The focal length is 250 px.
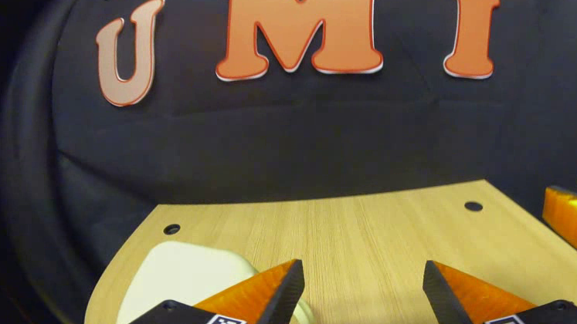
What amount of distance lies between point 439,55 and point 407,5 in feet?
0.545

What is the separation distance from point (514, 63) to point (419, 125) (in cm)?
37.5

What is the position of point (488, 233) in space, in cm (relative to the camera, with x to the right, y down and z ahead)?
(52.0, 23.0, 47.7)

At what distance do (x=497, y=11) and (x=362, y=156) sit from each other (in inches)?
24.09

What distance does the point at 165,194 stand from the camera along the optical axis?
746 millimetres

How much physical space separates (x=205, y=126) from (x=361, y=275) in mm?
547

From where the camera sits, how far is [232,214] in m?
0.794

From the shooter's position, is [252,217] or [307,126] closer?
[307,126]

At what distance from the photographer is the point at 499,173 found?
0.637 meters

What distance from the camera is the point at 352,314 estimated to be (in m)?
0.393

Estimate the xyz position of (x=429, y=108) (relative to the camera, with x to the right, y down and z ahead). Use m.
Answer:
(0.357, -0.162, 0.547)

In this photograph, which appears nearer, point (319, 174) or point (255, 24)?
point (255, 24)

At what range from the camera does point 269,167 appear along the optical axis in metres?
0.658

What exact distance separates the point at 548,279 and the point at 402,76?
68.3 cm

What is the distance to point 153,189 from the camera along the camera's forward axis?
0.741 meters

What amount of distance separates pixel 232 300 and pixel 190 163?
62.6 cm

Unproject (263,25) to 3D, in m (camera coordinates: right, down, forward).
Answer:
(-0.078, -0.323, 0.457)

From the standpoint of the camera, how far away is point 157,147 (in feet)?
2.118

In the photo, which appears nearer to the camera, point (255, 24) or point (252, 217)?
point (255, 24)

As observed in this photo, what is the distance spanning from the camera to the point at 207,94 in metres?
0.555

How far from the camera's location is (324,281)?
1.631ft
